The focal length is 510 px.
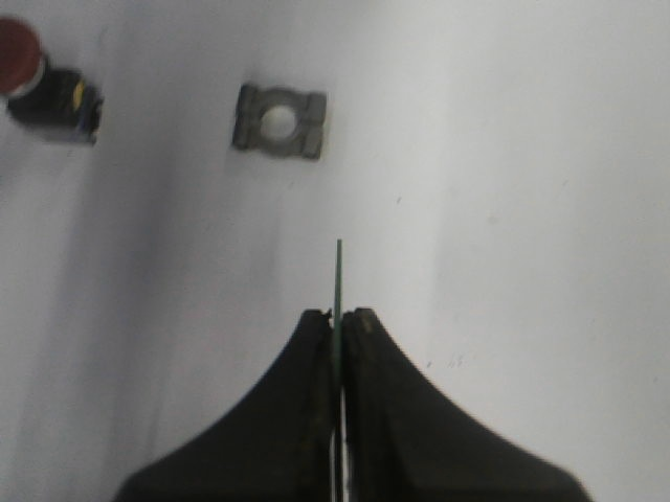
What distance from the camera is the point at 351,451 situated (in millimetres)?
100

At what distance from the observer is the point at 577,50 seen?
1.059 ft

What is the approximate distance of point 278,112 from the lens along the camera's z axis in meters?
0.313

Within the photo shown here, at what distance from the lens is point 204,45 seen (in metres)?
0.327

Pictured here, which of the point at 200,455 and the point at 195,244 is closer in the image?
the point at 200,455

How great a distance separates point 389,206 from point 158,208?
13.7cm

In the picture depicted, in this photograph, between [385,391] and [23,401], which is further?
[23,401]

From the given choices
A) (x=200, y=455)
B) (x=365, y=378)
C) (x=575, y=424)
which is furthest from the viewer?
(x=575, y=424)

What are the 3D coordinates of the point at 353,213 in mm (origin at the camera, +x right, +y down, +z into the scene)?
(10, -8, 304)

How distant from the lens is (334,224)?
0.303 meters

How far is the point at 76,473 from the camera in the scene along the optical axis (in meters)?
0.277

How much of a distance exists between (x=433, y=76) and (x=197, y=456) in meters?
0.296

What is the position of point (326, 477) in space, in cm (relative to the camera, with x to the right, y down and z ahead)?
(-0.1, 3.6, 7.5)

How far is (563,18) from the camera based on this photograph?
32.7 centimetres

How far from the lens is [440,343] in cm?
28.8

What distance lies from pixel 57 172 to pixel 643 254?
34.7 centimetres

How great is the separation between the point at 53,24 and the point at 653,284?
1.300 ft

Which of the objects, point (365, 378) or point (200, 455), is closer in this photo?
point (200, 455)

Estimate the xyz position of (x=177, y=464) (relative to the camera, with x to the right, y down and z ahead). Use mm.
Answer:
(-19, 28, 61)

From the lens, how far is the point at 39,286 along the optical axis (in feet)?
0.975

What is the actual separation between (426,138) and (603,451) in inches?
7.79

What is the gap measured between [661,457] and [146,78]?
1.201 ft

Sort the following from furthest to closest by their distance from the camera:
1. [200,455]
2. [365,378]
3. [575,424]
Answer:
[575,424], [365,378], [200,455]
